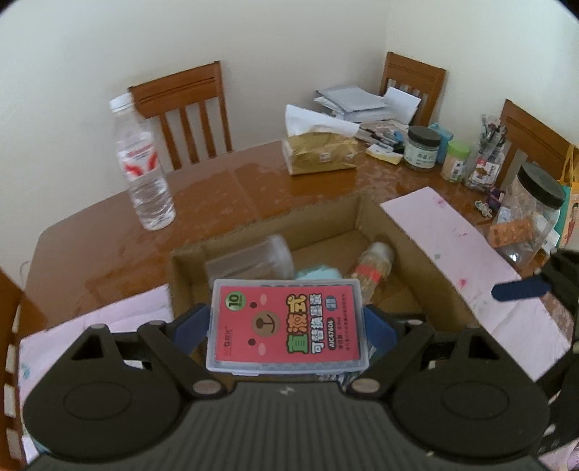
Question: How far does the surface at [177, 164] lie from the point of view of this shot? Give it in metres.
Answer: The depth is 1.071 metres.

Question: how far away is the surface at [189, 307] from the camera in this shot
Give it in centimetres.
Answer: That's 27.3 centimetres.

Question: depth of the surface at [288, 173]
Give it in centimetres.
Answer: Somewhere near 50.1 centimetres.

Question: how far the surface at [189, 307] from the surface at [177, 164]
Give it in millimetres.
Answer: Somewhere around 971 millimetres.

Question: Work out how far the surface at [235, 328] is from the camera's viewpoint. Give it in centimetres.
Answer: Around 13.8 centimetres.

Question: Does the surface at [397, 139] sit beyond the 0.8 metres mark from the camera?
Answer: No.

